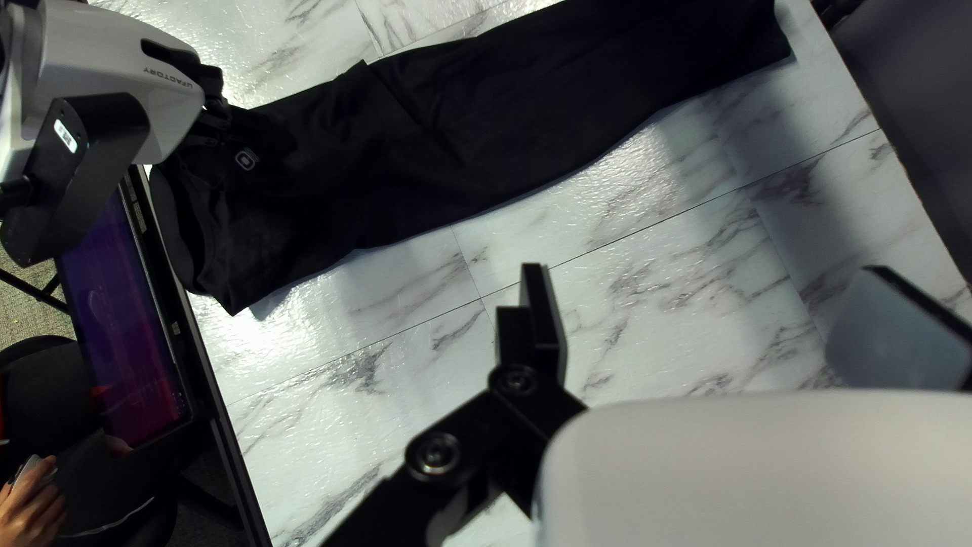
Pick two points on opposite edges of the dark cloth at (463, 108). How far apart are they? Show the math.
Real size: about 19.7 cm
Endpoints: (437, 45), (502, 202)
Apparent size = sqrt((502 - 437)^2 + (202 - 45)^2) = 170 px
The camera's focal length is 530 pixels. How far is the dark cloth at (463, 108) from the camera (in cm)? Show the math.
Depth = focal length * real size / apparent size = 530 * 19.7 / 170 = 61.4 cm
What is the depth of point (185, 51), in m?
0.389
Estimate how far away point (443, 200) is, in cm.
58.2
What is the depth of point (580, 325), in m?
0.568
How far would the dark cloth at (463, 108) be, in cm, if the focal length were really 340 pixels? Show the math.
Depth = focal length * real size / apparent size = 340 * 19.7 / 170 = 39.4 cm
